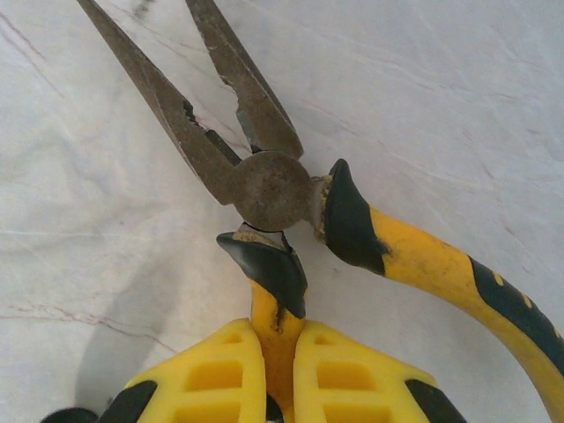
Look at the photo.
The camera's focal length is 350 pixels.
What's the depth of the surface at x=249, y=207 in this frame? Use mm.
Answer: I'd say 79 millimetres.
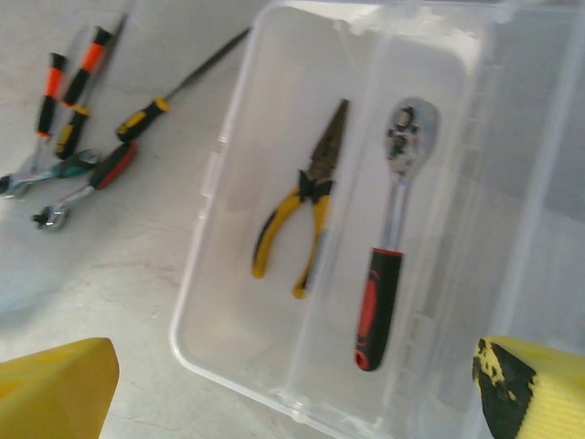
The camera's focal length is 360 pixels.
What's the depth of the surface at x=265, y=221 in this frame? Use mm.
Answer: I'd say 313 millimetres.
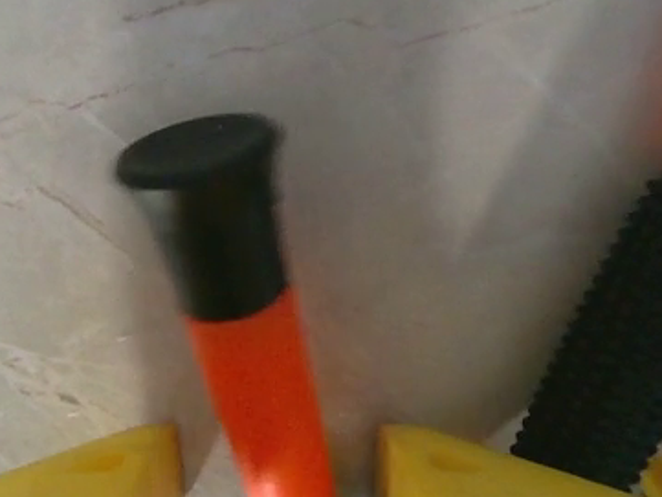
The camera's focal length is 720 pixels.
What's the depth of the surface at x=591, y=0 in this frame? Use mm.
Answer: I'd say 74 millimetres.
